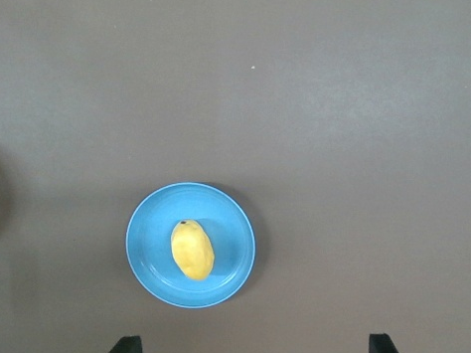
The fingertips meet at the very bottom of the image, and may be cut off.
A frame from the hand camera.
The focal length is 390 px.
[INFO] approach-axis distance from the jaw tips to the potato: 36.9 centimeters.
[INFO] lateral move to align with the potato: Left 11.1 centimeters.
